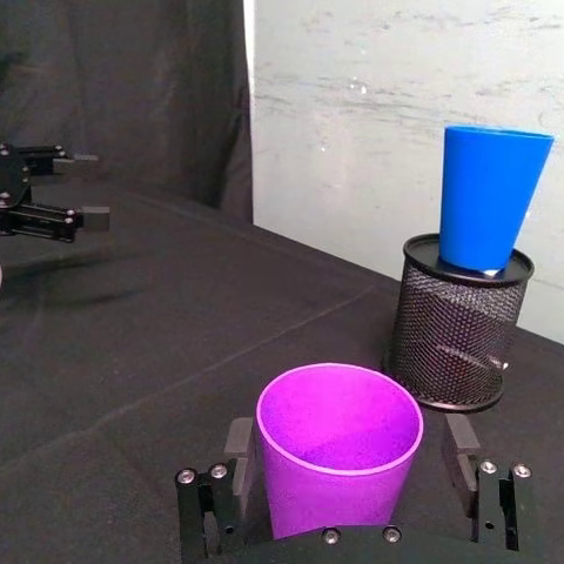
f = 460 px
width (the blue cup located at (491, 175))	5 cm.
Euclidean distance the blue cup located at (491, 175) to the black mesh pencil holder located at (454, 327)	9 cm.
